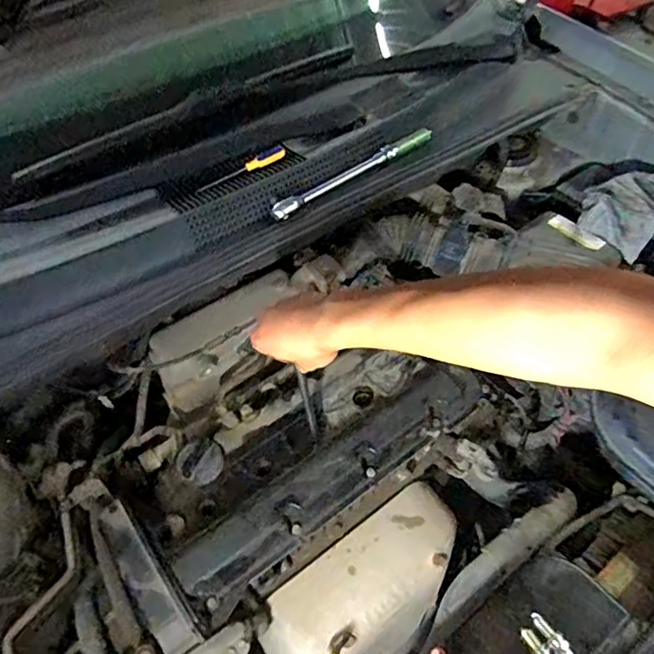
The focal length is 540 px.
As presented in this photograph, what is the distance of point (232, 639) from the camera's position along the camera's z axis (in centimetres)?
64.4

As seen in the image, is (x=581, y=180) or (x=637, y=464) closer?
(x=637, y=464)

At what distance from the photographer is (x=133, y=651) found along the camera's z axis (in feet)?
2.063

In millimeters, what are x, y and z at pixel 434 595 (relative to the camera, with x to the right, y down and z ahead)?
(150, 374, 750)

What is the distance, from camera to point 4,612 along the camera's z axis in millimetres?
717

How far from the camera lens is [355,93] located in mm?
871

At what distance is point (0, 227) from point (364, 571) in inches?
25.80

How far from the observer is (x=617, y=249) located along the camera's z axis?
91.7cm

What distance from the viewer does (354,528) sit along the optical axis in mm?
771

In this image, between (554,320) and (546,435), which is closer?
(554,320)

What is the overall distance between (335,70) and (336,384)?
0.499 m

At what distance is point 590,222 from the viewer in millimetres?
924

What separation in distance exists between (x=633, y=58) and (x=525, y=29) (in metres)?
0.208

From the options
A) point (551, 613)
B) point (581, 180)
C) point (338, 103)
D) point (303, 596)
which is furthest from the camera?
point (581, 180)

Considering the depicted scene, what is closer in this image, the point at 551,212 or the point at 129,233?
the point at 129,233

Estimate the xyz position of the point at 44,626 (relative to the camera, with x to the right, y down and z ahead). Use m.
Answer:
(-0.384, 0.407, 0.732)

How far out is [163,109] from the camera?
735 millimetres

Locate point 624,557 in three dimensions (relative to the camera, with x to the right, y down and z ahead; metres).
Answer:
(0.351, 0.272, 0.635)

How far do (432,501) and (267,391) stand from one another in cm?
29.9

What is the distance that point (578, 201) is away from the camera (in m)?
0.978

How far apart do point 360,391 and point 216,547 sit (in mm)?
299

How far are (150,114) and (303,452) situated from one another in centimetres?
51.0

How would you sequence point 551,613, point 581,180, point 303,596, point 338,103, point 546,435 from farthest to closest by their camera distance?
point 581,180 → point 546,435 → point 338,103 → point 303,596 → point 551,613
